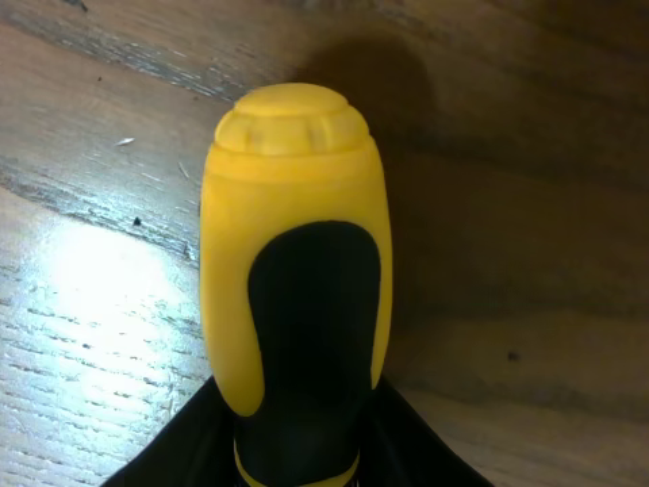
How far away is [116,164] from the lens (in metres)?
0.08

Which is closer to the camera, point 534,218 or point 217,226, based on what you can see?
point 217,226

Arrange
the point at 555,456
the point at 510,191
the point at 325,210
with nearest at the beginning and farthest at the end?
1. the point at 325,210
2. the point at 510,191
3. the point at 555,456

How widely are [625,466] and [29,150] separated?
0.15 m

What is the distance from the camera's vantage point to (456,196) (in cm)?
8.4

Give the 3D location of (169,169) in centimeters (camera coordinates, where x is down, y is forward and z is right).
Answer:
(-1.4, 8.0, -2.9)

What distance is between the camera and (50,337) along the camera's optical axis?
0.09 metres

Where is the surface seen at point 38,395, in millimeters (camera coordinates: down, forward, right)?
(35, 95, -65)

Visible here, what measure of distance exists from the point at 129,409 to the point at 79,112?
0.214 ft

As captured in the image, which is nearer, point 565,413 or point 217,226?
point 217,226

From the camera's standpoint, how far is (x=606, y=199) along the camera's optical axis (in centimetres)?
8.6

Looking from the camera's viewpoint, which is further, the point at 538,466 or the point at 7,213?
the point at 538,466

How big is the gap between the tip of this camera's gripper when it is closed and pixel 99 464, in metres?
0.05

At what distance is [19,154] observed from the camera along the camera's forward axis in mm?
78

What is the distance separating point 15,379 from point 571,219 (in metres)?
0.12

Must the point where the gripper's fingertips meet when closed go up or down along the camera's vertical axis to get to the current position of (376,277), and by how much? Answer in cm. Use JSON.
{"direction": "up", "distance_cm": 2.9}

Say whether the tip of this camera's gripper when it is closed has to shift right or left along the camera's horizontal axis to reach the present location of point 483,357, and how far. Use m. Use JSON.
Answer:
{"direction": "right", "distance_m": 0.041}

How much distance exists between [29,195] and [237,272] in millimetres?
49

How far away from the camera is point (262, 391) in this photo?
0.07 m

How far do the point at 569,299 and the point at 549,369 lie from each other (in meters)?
0.02

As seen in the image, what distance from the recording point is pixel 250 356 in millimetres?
67

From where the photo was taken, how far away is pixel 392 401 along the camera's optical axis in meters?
0.08

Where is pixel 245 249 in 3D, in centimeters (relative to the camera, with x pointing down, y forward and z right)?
(0.1, 6.3, -1.2)

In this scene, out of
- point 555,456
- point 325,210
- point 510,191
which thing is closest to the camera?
point 325,210

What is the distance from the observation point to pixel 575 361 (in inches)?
3.86

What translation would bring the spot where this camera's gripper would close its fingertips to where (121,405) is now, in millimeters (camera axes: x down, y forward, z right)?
(3, 2, -40)

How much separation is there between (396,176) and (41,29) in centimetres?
6.7
